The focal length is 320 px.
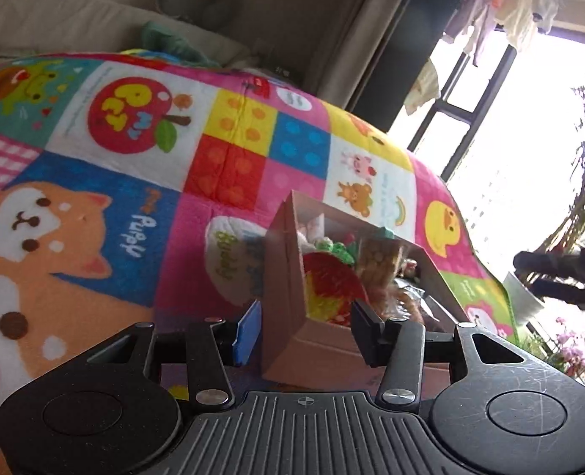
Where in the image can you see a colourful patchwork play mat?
[135, 170]

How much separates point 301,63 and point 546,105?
86.14 inches

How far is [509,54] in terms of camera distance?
2012 mm

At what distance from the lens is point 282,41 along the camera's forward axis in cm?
112.5

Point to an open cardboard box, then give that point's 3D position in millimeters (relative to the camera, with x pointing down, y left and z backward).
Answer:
(287, 271), at (26, 4, -239)

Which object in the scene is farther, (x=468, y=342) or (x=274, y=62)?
(x=274, y=62)

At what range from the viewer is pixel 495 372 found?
0.202ft

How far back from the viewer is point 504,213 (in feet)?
6.891

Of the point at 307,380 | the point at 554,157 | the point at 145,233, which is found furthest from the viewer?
the point at 554,157

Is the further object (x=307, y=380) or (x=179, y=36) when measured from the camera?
(x=179, y=36)

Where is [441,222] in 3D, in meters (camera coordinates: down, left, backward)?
(-0.029, -0.305, -0.596)

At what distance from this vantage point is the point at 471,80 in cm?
251.8

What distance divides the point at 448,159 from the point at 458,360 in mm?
3087

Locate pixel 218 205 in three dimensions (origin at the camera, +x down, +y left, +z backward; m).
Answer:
(-0.040, 0.094, -0.389)

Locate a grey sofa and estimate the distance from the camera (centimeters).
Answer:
(71,22), 70.9 centimeters

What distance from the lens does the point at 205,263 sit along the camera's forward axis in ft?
0.944

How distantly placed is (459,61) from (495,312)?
3280 mm

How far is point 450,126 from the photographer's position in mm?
2734

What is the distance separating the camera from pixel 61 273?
190mm

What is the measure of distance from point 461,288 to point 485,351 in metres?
0.511
